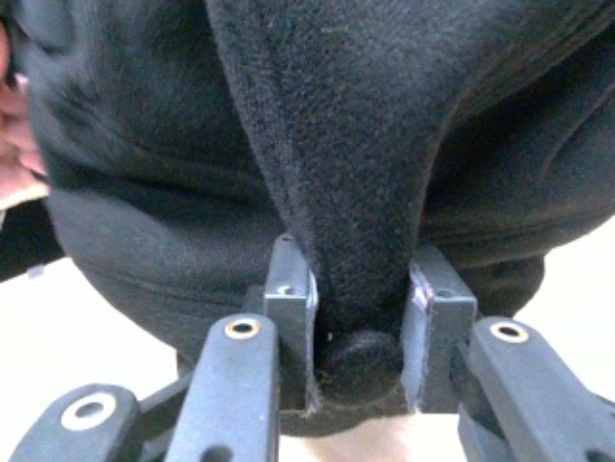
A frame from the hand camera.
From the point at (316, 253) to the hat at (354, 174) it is 1.8 centimeters.
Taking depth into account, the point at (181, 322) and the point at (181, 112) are 5.8 centimeters apart.
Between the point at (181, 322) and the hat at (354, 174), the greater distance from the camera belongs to the point at (181, 322).
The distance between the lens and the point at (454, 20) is 6.5 centimeters.
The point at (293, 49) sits 6.5 centimeters from the camera.
